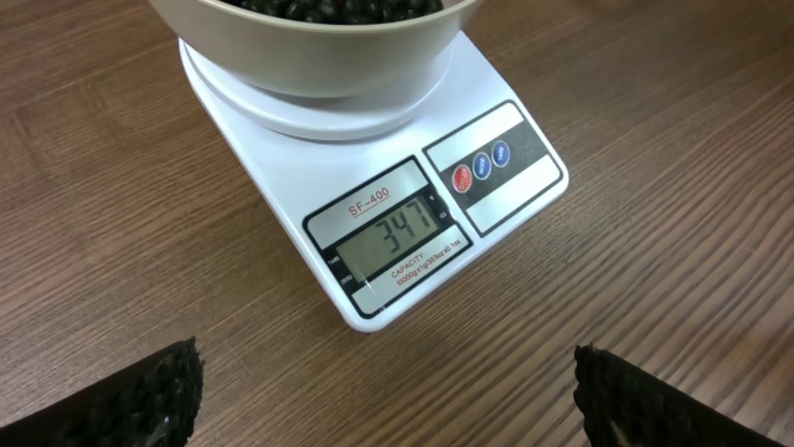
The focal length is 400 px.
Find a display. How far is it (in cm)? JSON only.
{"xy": [395, 231], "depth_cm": 19.8}
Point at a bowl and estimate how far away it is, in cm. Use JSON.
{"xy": [302, 60], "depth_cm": 13.7}
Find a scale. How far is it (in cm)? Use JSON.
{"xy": [403, 173], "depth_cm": 20.5}
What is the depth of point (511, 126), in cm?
22.9
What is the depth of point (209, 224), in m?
0.201
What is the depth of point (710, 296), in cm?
24.8
